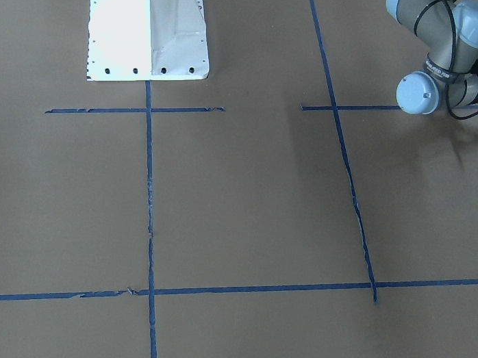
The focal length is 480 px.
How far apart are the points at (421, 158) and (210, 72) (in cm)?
47.8
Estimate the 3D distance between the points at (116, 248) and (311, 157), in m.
0.44
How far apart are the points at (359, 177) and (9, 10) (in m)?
0.86
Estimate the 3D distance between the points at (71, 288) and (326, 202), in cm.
50.9
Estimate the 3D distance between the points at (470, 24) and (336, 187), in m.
0.34
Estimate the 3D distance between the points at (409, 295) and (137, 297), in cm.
48.7
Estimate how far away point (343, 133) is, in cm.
100.1
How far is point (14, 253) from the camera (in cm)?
85.2
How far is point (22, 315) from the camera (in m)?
0.81
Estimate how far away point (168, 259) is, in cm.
86.1
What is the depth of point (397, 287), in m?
0.86
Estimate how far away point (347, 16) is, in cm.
113.5
